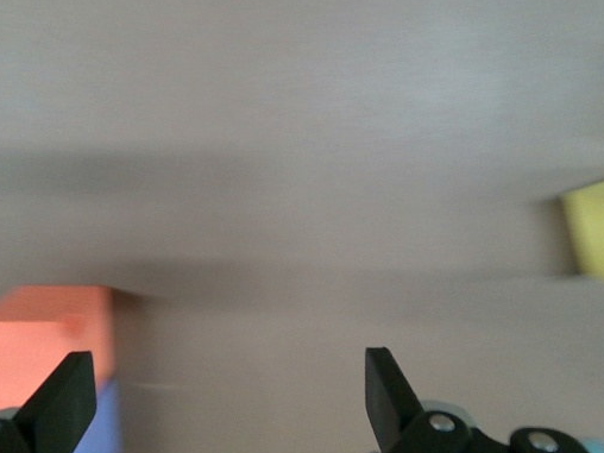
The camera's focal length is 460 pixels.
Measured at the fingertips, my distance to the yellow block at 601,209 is 26 centimeters.
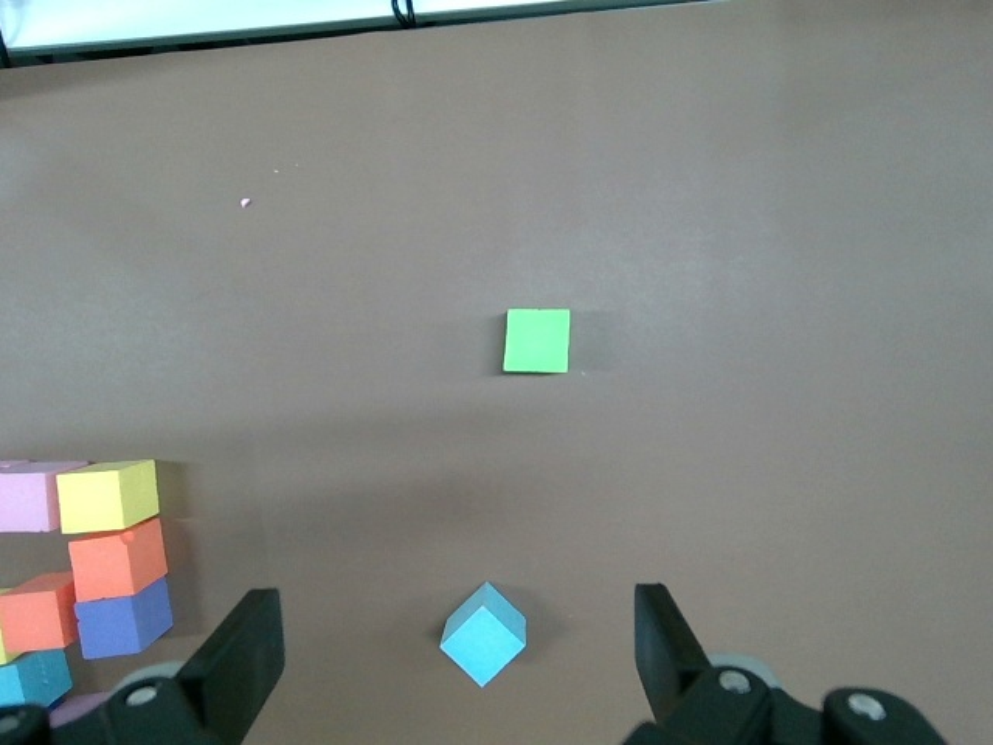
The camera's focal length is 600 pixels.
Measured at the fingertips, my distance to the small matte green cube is 41 centimeters.
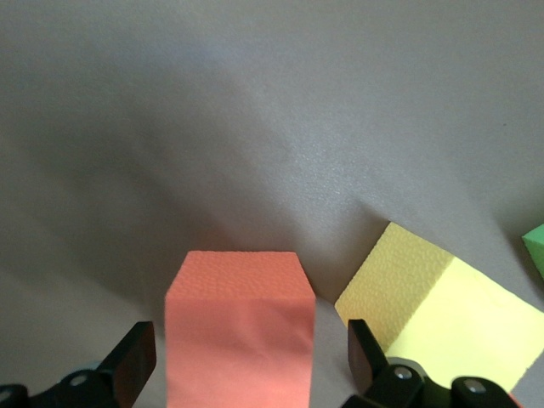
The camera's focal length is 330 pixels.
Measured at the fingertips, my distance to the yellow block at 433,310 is 8 centimeters.
